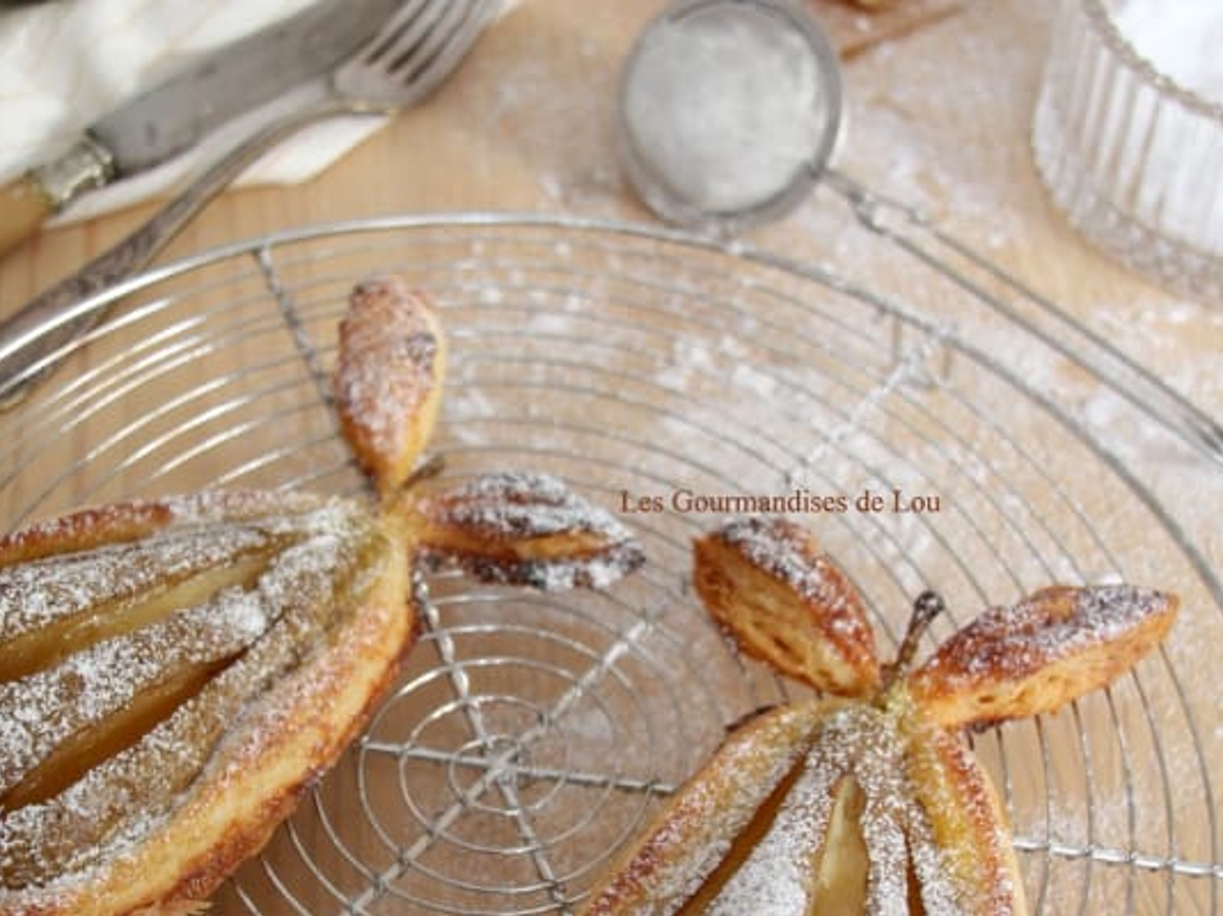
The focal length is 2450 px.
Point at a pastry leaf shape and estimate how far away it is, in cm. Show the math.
Pixel: (1040, 653)
Edge pixels: (914, 699), (1176, 603)
Size in pixels = √((1176 − 914)² + (699 − 603)²) = 279 px
True size ≈ 5.0 cm
Depth = focal length × true size / size in pixels = 2450 × 5.0 / 279 = 43.9 cm
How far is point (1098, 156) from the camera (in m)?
0.577
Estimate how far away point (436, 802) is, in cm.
48.5
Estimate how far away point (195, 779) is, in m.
0.433
